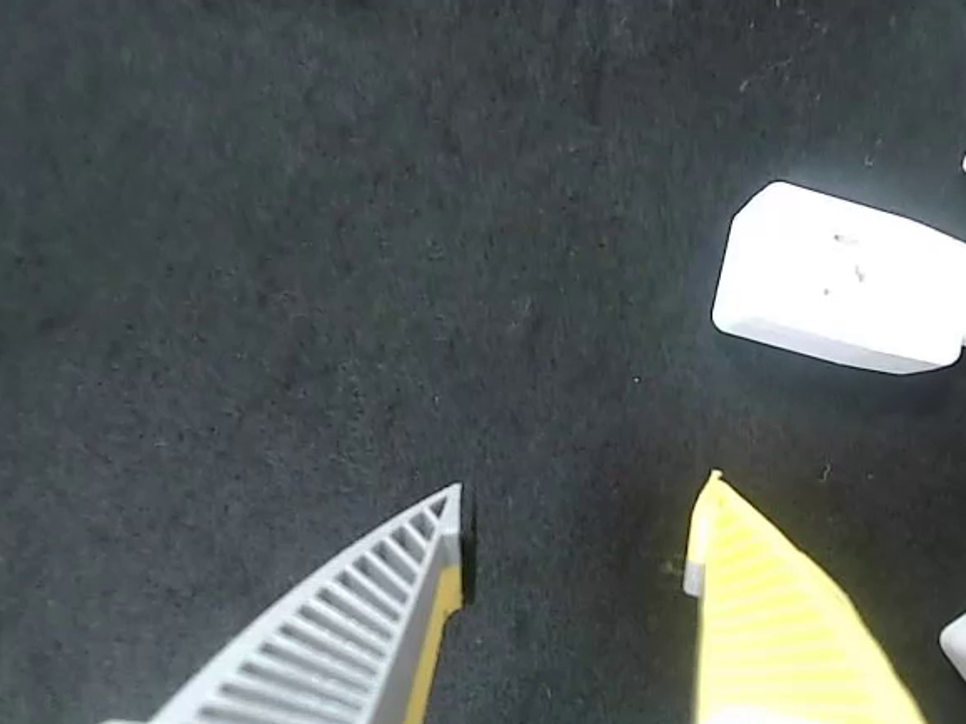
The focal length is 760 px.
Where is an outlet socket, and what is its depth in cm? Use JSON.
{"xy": [851, 276], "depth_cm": 15.5}
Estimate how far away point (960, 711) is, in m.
0.16
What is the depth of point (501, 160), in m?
0.18
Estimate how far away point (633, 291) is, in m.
0.18
